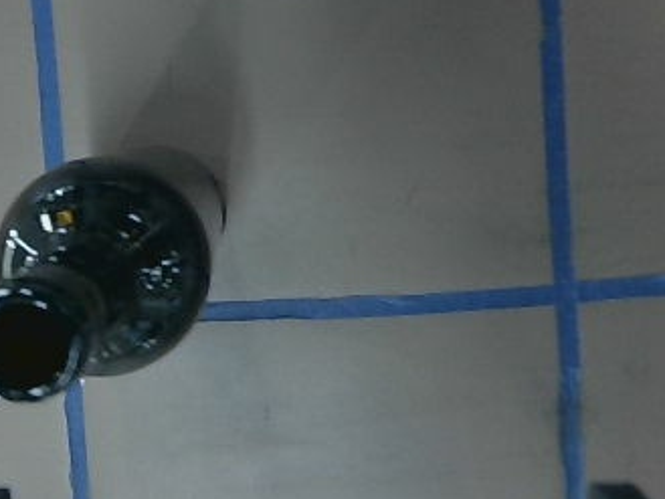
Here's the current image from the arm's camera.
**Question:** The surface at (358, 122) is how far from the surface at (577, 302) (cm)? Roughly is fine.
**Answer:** About 14 cm.

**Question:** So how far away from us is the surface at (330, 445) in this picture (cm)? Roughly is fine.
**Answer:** Roughly 47 cm.

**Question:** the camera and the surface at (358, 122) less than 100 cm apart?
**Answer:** Yes

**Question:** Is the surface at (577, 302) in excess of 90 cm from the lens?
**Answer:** No

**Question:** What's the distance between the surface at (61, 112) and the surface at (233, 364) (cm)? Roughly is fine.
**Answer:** About 15 cm.

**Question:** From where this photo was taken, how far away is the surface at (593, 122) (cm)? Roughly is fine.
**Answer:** Depth: 45 cm.

